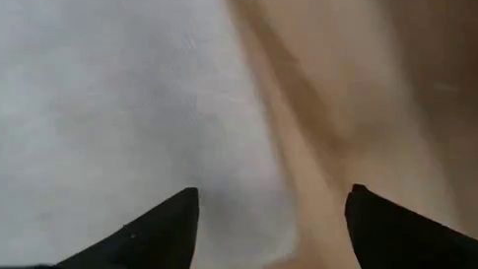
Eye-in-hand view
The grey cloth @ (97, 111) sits 8 cm from the gripper's fingertips.
